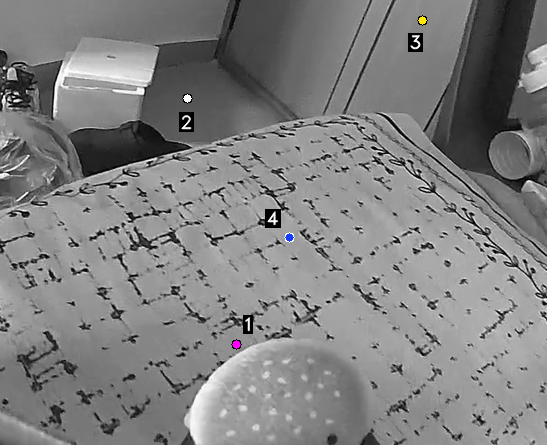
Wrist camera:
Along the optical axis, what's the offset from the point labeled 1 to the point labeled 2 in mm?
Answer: 1057 mm
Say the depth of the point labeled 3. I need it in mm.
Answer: 1046 mm
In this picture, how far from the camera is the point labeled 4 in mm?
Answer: 383 mm
